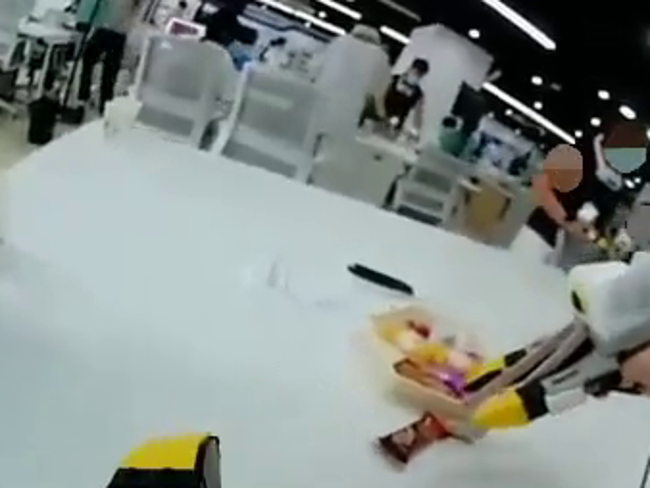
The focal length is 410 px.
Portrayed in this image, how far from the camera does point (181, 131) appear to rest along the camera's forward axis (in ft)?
6.442

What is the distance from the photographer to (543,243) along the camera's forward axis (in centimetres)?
154.8

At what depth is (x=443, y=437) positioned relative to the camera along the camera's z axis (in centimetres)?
37.8

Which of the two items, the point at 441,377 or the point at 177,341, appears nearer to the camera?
the point at 177,341

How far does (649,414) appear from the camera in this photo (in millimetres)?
528

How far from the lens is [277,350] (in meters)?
0.433

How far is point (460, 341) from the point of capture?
0.542 meters

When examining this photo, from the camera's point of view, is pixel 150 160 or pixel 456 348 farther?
pixel 150 160

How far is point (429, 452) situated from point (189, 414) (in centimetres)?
22.8

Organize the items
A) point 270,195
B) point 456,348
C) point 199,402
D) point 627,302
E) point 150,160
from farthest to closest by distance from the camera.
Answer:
1. point 270,195
2. point 150,160
3. point 456,348
4. point 199,402
5. point 627,302

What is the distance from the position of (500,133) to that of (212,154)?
4.655 metres

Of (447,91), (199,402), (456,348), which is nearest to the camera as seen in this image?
(199,402)

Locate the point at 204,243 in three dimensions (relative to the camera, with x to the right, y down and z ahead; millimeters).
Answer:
(-182, -2, 595)

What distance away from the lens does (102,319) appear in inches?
14.30

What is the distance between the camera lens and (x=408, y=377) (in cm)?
44.2

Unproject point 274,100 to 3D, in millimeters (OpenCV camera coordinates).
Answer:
(-259, -642, 1788)

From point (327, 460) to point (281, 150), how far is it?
5.567 ft

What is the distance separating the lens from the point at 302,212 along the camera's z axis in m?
0.897

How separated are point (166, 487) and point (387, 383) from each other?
389mm

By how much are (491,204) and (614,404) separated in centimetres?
396.0

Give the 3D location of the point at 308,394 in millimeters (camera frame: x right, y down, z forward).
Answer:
(-22, 147, 385)

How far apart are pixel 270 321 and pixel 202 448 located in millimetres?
378

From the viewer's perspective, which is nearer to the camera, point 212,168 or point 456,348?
point 456,348
